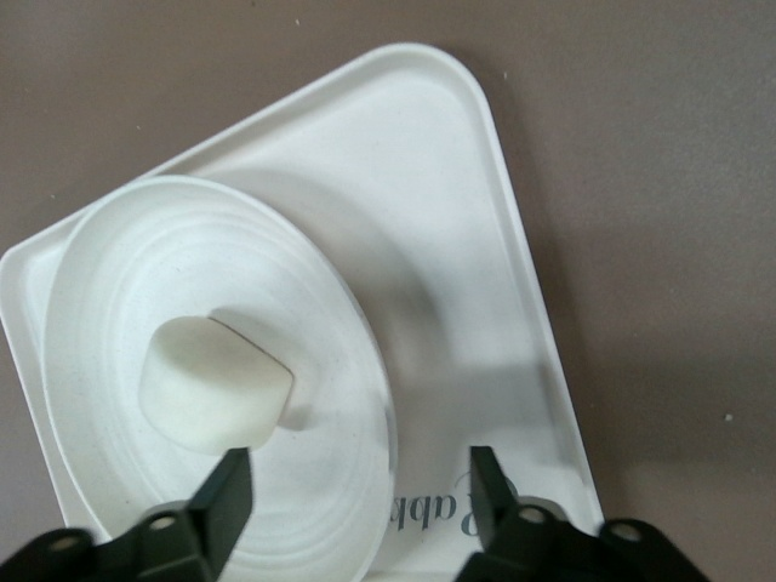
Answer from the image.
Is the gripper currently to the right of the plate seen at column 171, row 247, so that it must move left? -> yes
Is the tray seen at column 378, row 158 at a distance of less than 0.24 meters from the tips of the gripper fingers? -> yes
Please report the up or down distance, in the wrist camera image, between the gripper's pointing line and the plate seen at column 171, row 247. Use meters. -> 0.074 up
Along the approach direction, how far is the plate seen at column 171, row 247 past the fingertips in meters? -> 0.067
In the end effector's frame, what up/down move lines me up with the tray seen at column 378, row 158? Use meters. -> 0.108 up
